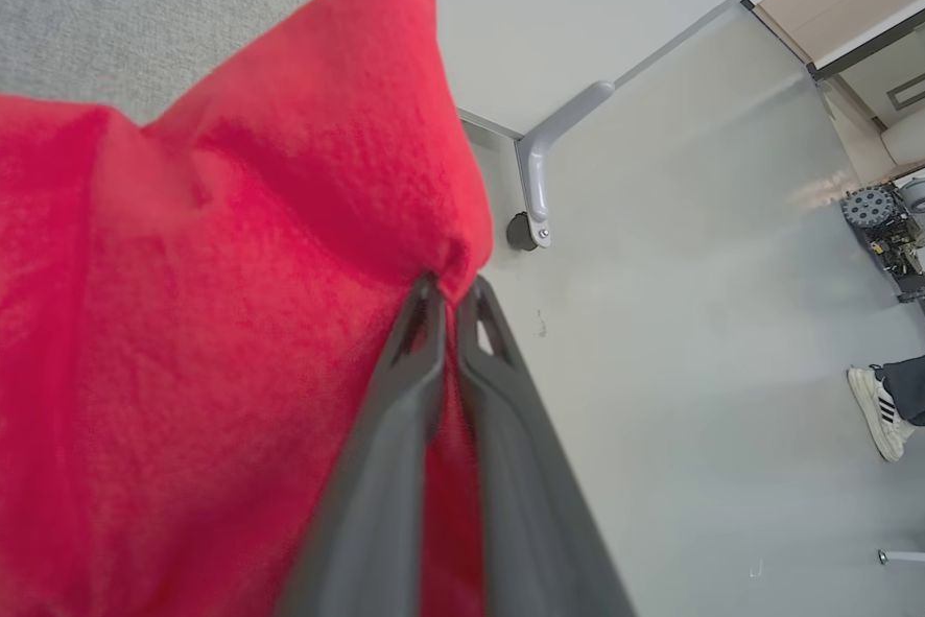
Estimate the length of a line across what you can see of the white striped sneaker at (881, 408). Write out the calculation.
True size ≈ 30.6 cm
Opposite edges: (864, 368), (902, 454)
Size in the image = √((902 - 864)² + (454 - 368)²) = 94 px
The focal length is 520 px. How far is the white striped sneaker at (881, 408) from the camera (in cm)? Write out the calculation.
Distance from the camera = focal length · true size / size in the image = 520 · 30.6 / 94 = 169.3 cm
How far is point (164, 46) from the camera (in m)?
0.205
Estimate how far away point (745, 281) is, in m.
1.508
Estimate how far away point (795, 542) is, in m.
1.143
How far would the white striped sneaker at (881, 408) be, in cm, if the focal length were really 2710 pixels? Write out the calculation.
Distance from the camera = focal length · true size / size in the image = 2710 · 30.6 / 94 = 882.2 cm
